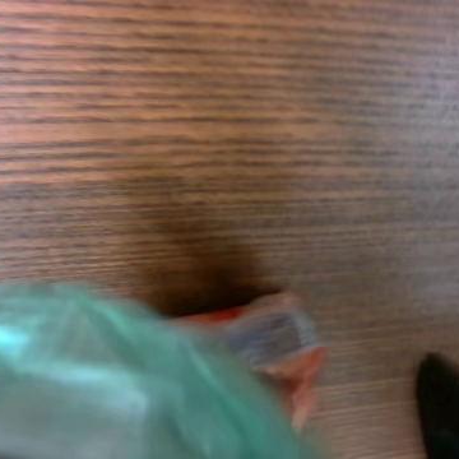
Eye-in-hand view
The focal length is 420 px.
Input: Please report the left/right offset of the pale mint-green packet at pixel column 10, row 370 from the gripper.
Output: left by 2.6 inches
Input: What is the projected distance from the fingertips to the pale mint-green packet at pixel column 10, row 370 along the approach direction?
Output: 0.6 inches
